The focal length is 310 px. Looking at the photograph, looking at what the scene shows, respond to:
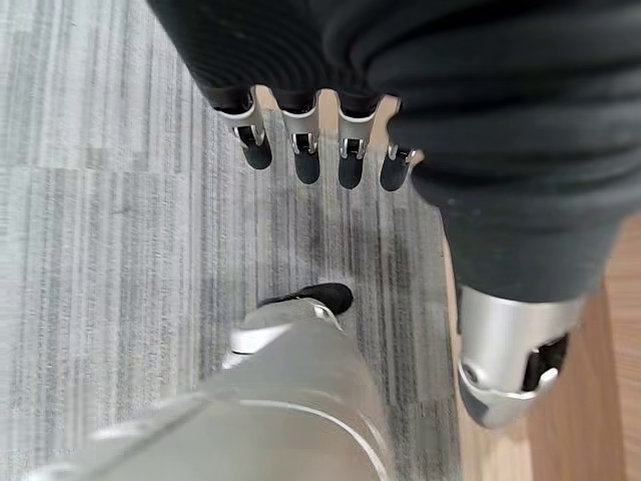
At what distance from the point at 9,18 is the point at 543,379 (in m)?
0.920

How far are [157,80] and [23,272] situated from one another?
40.5cm

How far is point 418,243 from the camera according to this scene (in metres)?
0.651

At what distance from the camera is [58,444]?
0.490m

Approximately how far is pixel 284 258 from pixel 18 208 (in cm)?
44.6

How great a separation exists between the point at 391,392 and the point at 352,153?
1.780ft

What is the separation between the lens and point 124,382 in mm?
519

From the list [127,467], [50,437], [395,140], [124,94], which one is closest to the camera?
[395,140]

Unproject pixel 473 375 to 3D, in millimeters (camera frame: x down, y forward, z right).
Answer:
(31, 82, 38)

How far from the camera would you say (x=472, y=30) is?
4.3cm

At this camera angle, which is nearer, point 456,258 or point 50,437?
point 456,258

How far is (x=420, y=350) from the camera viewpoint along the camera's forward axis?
62.3cm

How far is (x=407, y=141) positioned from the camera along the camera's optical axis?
62mm

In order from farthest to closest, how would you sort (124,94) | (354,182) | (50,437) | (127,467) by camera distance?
(124,94), (50,437), (354,182), (127,467)

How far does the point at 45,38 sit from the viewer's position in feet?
1.840

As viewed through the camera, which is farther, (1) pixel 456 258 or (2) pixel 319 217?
(2) pixel 319 217

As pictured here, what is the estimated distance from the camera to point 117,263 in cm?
53.9

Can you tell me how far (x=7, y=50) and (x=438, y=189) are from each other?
2.773ft

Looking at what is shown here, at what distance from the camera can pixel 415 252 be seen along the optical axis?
0.647 metres

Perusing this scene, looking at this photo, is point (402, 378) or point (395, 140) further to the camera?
point (402, 378)

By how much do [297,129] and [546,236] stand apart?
13.1 centimetres

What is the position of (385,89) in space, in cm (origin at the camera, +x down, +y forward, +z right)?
(-3.3, 6.1, 1.1)

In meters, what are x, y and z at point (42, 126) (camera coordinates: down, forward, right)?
(-0.228, 0.543, -0.495)
